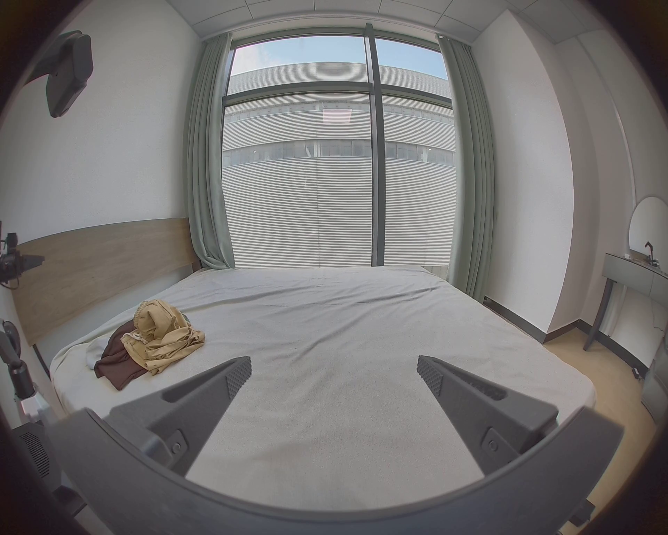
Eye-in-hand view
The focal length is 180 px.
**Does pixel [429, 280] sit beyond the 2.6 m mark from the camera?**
no

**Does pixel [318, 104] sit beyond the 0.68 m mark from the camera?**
yes

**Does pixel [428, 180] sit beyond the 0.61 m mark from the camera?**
yes

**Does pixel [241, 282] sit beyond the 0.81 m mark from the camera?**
yes

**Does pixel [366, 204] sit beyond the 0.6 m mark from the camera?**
yes

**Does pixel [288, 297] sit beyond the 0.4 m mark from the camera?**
yes

